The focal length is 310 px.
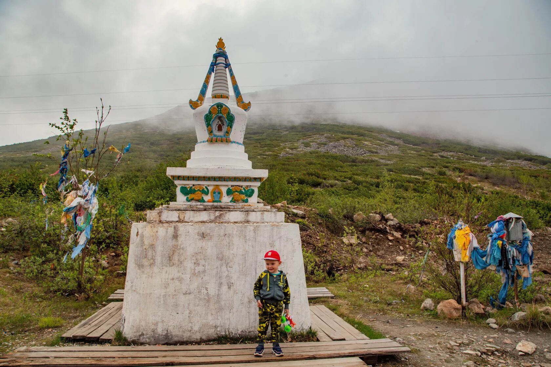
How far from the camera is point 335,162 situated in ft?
137

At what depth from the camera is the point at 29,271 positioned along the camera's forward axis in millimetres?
6785

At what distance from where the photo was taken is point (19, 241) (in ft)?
26.6

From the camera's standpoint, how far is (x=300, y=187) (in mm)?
21125

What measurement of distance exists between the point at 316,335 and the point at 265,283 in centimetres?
129

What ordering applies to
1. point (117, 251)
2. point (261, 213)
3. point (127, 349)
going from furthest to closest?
point (117, 251), point (261, 213), point (127, 349)

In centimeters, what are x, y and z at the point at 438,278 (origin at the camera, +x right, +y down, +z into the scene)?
(341, 200, 656)

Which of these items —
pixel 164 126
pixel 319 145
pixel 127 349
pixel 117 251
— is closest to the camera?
pixel 127 349

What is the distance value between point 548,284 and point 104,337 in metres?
9.43

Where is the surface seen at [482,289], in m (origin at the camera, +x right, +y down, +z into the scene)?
(4.35, 2.23, 6.57)

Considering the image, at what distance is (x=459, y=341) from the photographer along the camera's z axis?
4637 mm

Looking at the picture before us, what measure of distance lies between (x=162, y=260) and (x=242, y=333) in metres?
1.45

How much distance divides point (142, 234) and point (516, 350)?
5422 mm

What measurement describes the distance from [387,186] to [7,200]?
19.3 metres

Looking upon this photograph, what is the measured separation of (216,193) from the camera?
5055mm

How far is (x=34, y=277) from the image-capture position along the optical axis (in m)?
7.04

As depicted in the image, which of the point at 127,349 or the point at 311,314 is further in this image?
the point at 311,314

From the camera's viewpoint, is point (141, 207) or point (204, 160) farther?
point (141, 207)

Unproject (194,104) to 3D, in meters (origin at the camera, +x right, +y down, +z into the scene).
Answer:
(-1.49, -1.47, 5.77)

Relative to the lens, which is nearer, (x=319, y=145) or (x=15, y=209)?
(x=15, y=209)

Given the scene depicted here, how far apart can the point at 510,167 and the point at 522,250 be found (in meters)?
47.0

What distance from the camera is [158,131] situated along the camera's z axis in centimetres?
6769

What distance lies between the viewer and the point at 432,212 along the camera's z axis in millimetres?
13719
